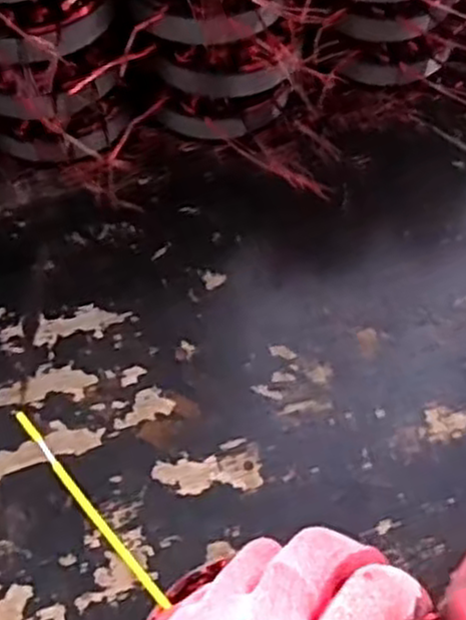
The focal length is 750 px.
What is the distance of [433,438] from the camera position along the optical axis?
34.8 cm

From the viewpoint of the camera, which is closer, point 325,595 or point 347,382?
point 325,595

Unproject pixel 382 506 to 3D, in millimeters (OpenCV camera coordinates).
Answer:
(64, 83, 334)

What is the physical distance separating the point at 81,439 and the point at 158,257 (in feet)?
0.32

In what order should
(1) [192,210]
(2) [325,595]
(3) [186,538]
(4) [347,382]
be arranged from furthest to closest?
(1) [192,210] → (4) [347,382] → (3) [186,538] → (2) [325,595]

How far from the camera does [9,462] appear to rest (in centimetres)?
34.0

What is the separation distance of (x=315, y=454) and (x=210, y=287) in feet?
0.32

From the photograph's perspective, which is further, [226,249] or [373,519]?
[226,249]

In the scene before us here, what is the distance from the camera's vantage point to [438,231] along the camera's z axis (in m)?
0.40

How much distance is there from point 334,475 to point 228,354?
73mm

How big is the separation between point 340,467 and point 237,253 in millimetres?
119

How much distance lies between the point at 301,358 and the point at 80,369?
10.4 cm

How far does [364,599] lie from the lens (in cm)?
24.1

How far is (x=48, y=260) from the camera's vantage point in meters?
0.39

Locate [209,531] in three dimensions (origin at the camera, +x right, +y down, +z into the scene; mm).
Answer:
(-10, 91, 327)

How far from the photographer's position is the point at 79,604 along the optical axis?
31.3cm

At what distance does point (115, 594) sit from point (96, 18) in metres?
0.26

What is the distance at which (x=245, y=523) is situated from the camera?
0.33 meters

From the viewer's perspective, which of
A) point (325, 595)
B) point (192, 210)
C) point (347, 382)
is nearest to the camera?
point (325, 595)

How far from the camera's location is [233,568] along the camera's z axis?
0.864 ft

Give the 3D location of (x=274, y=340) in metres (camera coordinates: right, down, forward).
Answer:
(0.020, 0.014, 0.368)

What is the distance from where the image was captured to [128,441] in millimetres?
345

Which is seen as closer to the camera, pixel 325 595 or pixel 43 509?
pixel 325 595
